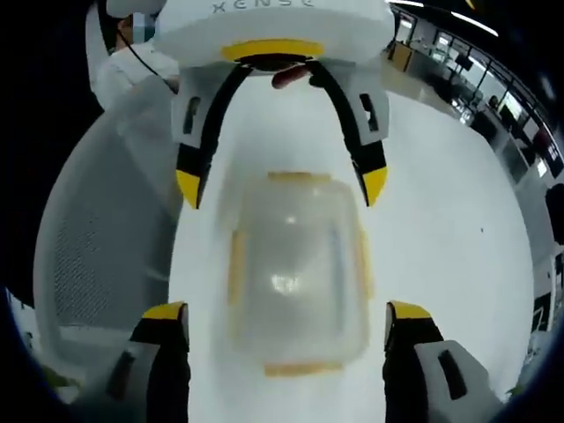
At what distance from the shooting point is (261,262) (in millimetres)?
216

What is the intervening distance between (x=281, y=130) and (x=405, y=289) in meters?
0.327

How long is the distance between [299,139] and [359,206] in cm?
15.4

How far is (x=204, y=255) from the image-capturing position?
0.712 ft

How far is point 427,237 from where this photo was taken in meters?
0.233

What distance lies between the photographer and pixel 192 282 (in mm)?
201

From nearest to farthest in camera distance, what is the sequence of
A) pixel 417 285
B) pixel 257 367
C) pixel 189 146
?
pixel 189 146
pixel 257 367
pixel 417 285

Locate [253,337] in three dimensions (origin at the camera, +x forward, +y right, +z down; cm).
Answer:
(17.8, -3.6, 13.9)

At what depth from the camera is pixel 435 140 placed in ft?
1.149

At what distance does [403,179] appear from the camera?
278mm

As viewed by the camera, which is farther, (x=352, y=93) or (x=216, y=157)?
(x=216, y=157)

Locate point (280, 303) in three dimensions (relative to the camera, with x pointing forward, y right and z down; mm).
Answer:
(197, -5, 99)

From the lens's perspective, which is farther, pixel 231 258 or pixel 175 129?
pixel 231 258

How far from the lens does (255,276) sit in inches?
8.24

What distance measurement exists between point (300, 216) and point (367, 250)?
0.100 metres

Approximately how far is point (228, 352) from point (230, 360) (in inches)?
0.48

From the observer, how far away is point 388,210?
0.822ft

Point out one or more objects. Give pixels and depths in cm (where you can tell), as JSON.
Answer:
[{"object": "container", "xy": [295, 268], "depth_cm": 21.4}, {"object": "chair", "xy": [97, 238]}, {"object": "person", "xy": [133, 62]}, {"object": "latches", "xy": [236, 263], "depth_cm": 21.4}]
